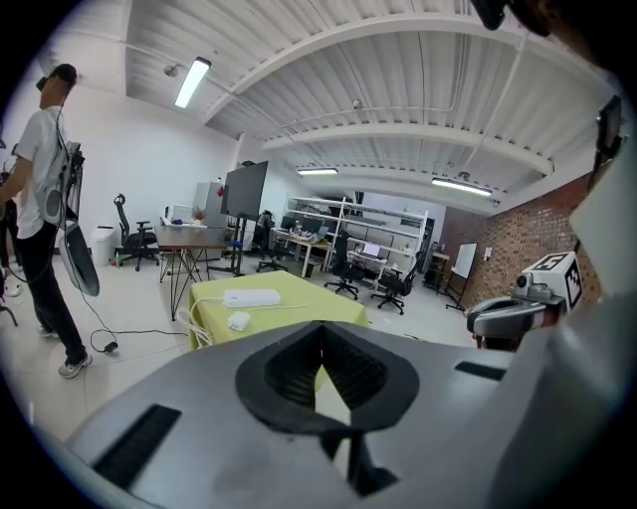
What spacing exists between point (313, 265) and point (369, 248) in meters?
1.260

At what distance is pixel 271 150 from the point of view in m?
3.441

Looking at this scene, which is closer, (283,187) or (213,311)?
(213,311)

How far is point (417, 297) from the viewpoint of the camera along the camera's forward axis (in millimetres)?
3212

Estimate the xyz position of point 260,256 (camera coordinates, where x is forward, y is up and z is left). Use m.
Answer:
(3.722, -0.156, 1.514)

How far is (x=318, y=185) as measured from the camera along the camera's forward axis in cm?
453.7

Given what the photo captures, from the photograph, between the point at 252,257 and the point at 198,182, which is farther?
the point at 252,257

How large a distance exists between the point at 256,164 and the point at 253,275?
4.942ft

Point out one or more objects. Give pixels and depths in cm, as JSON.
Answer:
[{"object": "strip", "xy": [251, 297], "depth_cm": 53.4}]

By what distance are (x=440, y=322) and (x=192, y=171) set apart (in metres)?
5.489

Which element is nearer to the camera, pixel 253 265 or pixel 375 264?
pixel 253 265

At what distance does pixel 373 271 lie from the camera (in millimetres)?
3386

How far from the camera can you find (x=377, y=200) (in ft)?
18.298

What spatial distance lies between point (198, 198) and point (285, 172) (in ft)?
8.438

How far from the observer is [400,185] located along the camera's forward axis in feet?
10.965

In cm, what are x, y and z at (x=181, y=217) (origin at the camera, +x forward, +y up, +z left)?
(166.4, 47.8, 194.3)

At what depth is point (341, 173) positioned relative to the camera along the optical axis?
152.30 inches

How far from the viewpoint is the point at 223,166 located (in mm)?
2700
